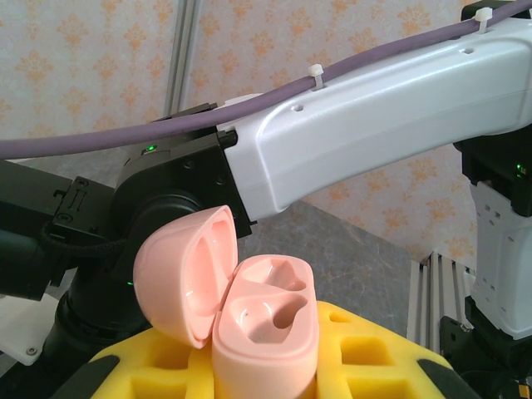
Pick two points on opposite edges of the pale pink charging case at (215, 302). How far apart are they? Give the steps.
True size: about 3.7 cm
Endpoints: (139, 302), (316, 302)
Size in the image = 316 - 139 = 177 px
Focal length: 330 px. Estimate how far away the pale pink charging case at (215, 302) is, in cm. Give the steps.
Distance from the camera = focal length * true size / size in the image = 330 * 3.7 / 177 = 6.9 cm
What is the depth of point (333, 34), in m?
0.66
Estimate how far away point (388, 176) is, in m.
0.71
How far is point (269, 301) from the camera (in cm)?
7.2
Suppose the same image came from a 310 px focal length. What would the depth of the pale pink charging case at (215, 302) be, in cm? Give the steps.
Distance from the camera = focal length * true size / size in the image = 310 * 3.7 / 177 = 6.5 cm
